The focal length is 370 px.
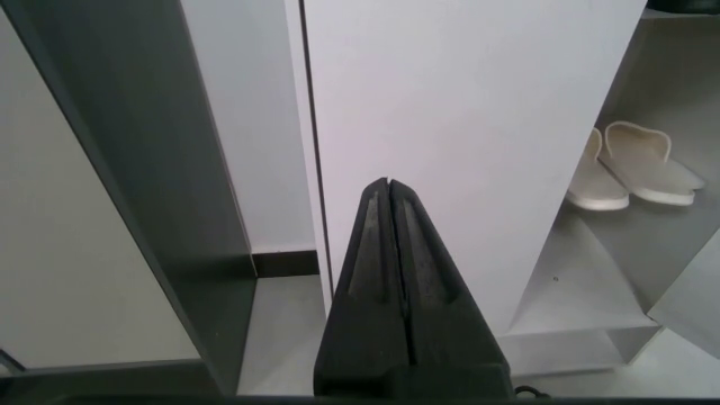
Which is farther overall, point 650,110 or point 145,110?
point 650,110

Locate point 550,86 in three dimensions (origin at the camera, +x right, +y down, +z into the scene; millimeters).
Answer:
(143, -88, 274)

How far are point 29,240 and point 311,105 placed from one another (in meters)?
0.293

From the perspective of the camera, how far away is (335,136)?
286mm

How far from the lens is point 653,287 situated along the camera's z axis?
514mm

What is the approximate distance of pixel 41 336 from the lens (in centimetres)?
44.3

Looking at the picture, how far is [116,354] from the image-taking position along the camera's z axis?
18.75 inches

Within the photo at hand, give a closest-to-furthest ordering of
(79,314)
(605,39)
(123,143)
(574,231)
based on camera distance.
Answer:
(605,39)
(123,143)
(79,314)
(574,231)

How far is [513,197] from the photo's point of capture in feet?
1.126

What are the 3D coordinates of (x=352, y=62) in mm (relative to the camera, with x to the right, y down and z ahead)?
(-3, -96, 251)

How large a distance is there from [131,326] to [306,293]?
0.343 meters

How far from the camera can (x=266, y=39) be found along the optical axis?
0.484 metres

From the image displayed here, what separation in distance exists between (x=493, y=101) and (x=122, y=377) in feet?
1.931

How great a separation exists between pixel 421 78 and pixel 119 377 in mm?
566

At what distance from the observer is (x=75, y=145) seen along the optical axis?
0.916 ft

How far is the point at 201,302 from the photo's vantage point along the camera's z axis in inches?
18.89

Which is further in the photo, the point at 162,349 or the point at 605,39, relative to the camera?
the point at 162,349

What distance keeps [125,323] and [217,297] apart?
0.401 feet

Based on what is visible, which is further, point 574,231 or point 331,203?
point 574,231

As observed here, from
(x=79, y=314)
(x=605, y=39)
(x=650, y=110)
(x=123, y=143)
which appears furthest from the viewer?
(x=650, y=110)

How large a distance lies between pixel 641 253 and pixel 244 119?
0.610m

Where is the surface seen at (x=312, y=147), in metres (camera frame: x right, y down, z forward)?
(-0.034, -0.045, 0.291)

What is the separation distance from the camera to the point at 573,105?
286 millimetres
